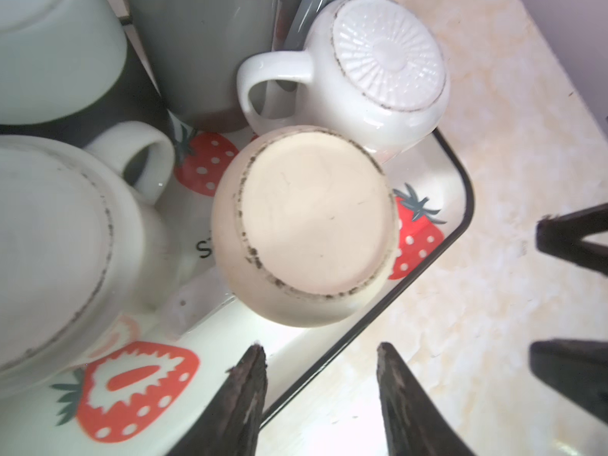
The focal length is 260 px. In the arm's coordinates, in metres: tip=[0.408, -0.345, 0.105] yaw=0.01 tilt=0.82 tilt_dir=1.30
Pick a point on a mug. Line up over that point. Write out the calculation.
Mug: pixel (368, 66)
Spot straight below the gripper: (279, 338)
Error right in the picture: about 0.028 m
Error up in the picture: about 0.133 m
Picture right, in the arm's axes = (cos(yaw), sin(yaw)) = (cos(0.01), sin(0.01)) = (1.000, 0.010)
Picture up, in the arm's axes = (-sin(yaw), cos(yaw)) = (-0.010, 1.000)
Move = error right * picture right + error up * picture up = 0.028 * (1.000, 0.010) + 0.133 * (-0.010, 1.000) = (0.027, 0.133) m
Target = tip + move = (0.408, -0.345) + (0.027, 0.133) = (0.435, -0.212) m
Distance to move = sqrt(0.027^2 + 0.133^2) = 0.136 m
Lined up before the move (within 0.02 m)? 0.136 >= 0.02, so no
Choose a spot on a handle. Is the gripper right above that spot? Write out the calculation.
Handle: pixel (121, 142)
Spot straight below the gripper: (279, 338)
Error right in the picture: about -0.085 m
Error up in the picture: about 0.084 m
Picture right, in the arm's axes = (cos(yaw), sin(yaw)) = (cos(0.01), sin(0.01)) = (1.000, 0.010)
Picture up, in the arm's axes = (-sin(yaw), cos(yaw)) = (-0.010, 1.000)
Move = error right * picture right + error up * picture up = -0.085 * (1.000, 0.010) + 0.084 * (-0.010, 1.000) = (-0.086, 0.083) m
Target = tip + move = (0.408, -0.345) + (-0.086, 0.083) = (0.322, -0.262) m
Distance to move = sqrt((-0.086)^2 + 0.083^2) = 0.120 m
Lined up (within 0.02 m)? 0.120 >= 0.02, so no
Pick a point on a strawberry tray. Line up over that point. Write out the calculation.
Strawberry tray: pixel (118, 405)
Spot straight below the gripper: (279, 338)
Error right in the picture: about -0.087 m
Error up in the picture: about -0.029 m
Picture right, in the arm's axes = (cos(yaw), sin(yaw)) = (cos(0.01), sin(0.01)) = (1.000, 0.010)
Picture up, in the arm's axes = (-sin(yaw), cos(yaw)) = (-0.010, 1.000)
Move = error right * picture right + error up * picture up = -0.087 * (1.000, 0.010) + (-0.029) * (-0.010, 1.000) = (-0.087, -0.030) m
Target = tip + move = (0.408, -0.345) + (-0.087, -0.030) = (0.321, -0.375) m
Distance to move = sqrt((-0.087)^2 + (-0.030)^2) = 0.092 m
Lined up before the move (within 0.02 m)? 0.092 >= 0.02, so no
